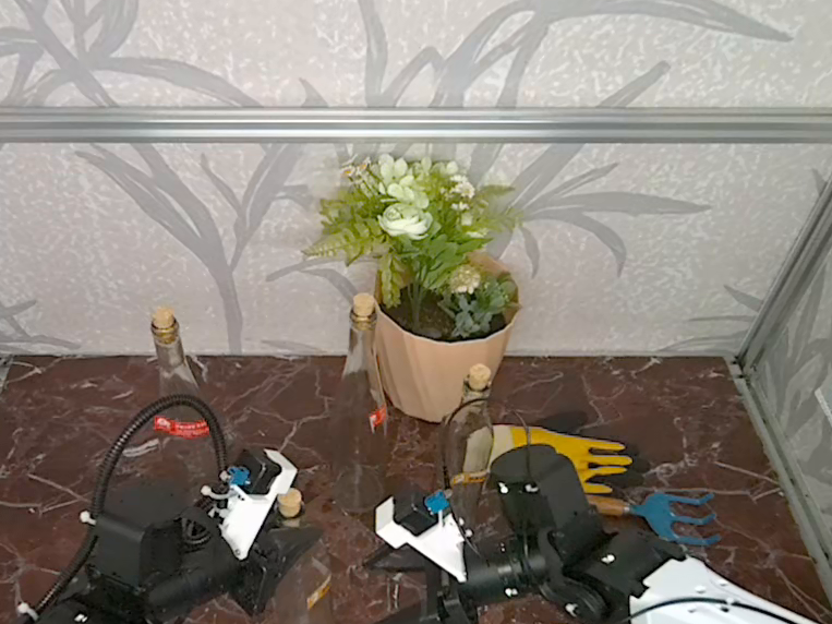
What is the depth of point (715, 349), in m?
1.273
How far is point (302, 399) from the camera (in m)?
1.202
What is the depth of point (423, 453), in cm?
111.3
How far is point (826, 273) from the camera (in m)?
1.103
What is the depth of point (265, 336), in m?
1.245
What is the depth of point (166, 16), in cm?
89.0
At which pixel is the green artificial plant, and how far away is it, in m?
(429, 229), 0.963 m
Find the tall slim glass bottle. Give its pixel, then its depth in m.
(360, 422), 0.950 m
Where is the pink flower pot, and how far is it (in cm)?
(423, 376), 105.7 cm
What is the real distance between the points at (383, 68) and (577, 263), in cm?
40.9
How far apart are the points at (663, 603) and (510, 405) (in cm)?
63.1
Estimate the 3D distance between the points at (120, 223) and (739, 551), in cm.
91.9
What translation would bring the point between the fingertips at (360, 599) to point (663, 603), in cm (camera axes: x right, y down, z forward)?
20.8, -3.6, -18.4
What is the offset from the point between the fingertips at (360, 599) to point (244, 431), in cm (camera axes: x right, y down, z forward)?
-15.2, -15.5, 39.6
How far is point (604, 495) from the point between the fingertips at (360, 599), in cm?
46.1
